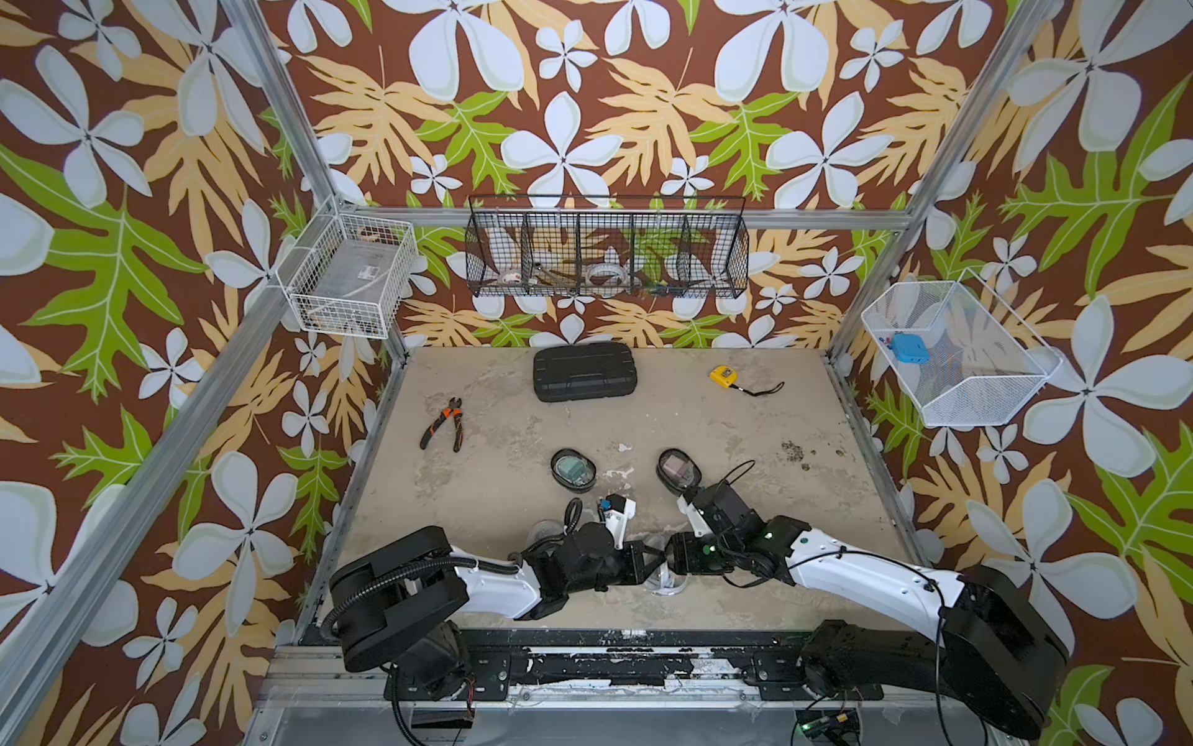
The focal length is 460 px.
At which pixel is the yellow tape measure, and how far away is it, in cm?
(726, 376), 115.9 cm
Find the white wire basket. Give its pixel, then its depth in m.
(350, 273), 0.873 m
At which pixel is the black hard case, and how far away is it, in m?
(587, 370), 1.120 m
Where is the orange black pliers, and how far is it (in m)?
(455, 409), 1.094 m
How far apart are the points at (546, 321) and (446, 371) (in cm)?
29.5
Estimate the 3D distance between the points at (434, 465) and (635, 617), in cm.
53.3
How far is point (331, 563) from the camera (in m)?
0.928
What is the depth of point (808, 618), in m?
0.822
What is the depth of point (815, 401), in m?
1.150
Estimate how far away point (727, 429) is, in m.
1.087
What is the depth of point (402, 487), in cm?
98.3
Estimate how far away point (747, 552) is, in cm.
64.1
